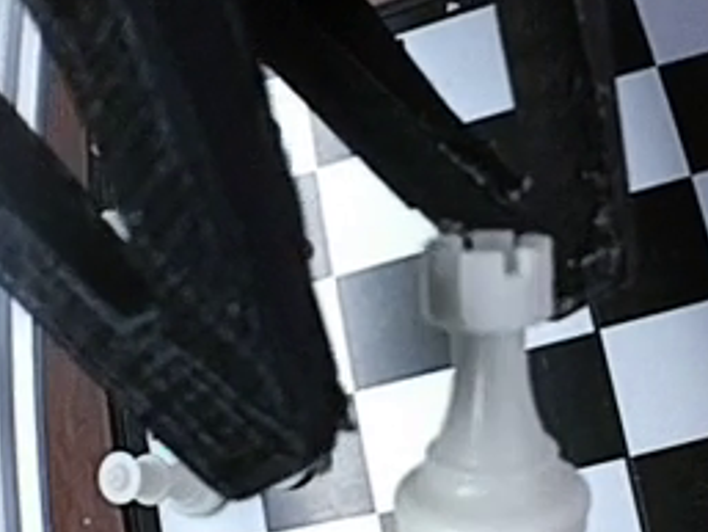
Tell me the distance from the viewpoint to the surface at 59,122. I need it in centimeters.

32.3cm

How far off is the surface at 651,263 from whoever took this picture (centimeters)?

21.8cm

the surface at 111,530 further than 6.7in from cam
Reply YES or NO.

YES

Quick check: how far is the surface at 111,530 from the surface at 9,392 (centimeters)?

6.2cm

